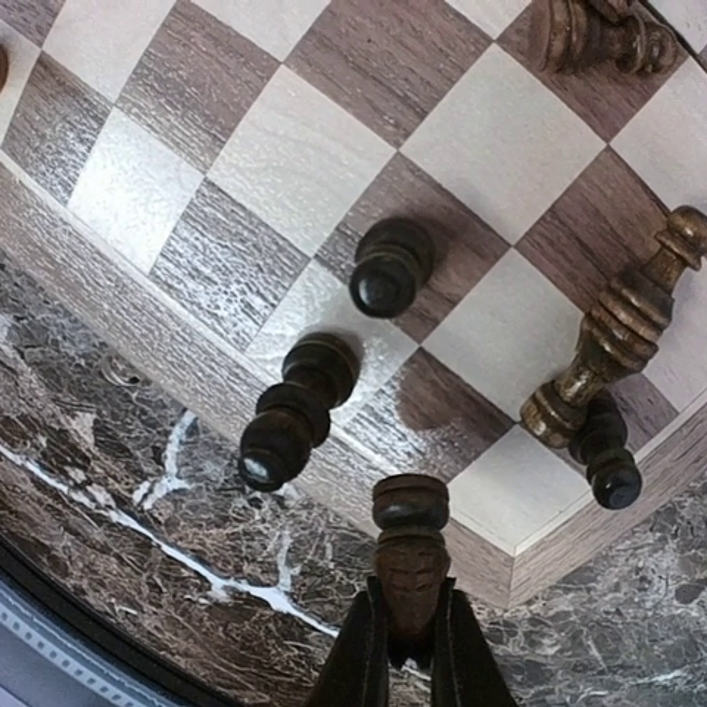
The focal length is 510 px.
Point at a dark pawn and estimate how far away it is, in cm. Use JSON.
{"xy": [289, 426], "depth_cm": 8.4}
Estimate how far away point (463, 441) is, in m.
0.12
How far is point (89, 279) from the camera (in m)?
0.11
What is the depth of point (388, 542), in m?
0.09
